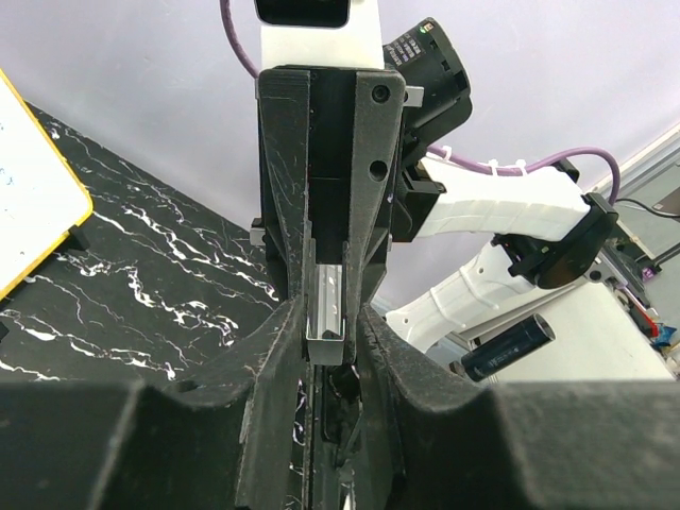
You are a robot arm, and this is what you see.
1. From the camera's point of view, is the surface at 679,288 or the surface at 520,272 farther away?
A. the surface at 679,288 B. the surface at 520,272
A
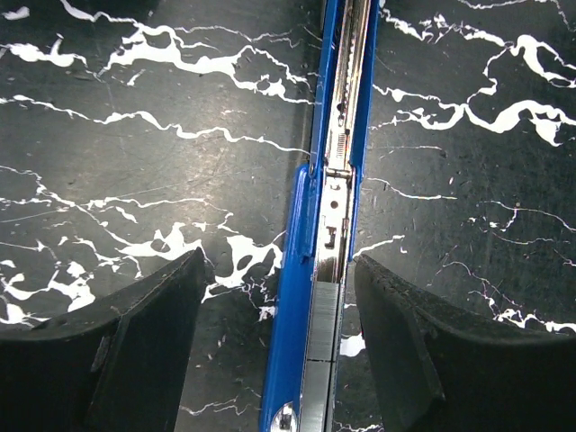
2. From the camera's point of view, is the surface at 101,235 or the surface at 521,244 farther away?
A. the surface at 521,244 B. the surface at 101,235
A
